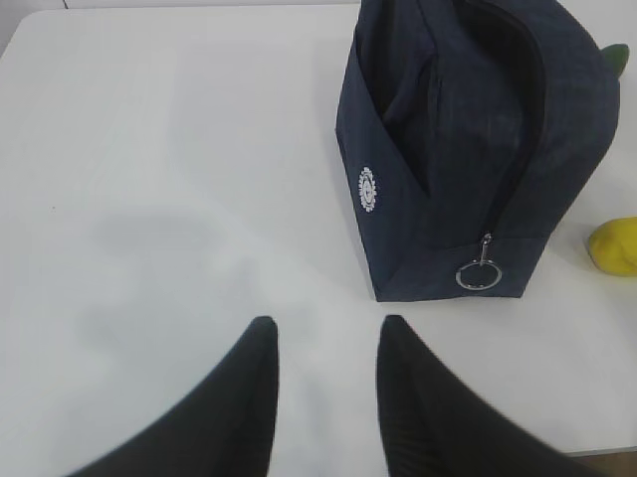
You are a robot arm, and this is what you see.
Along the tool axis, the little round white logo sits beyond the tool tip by 9.6 inches.
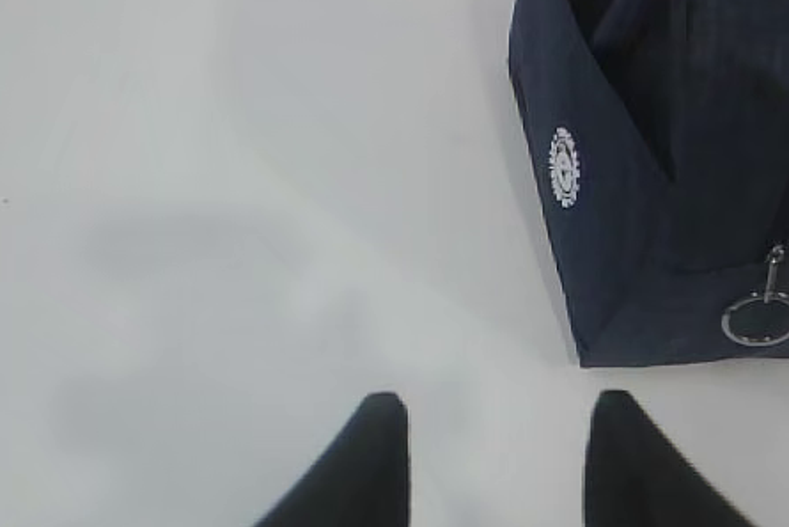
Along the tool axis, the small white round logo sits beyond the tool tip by 9.7 inches.
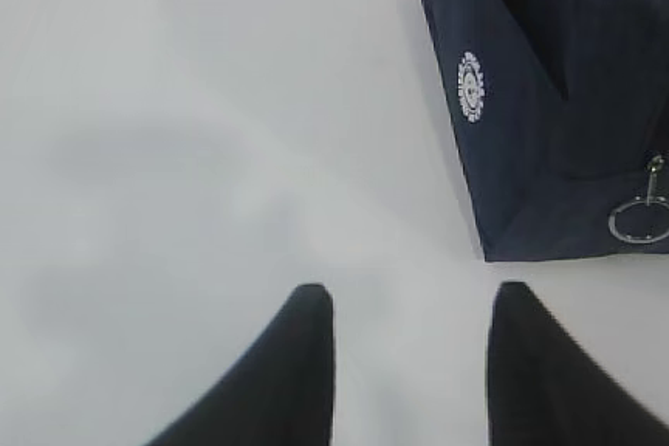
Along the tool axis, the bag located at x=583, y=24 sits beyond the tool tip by 6.4 inches.
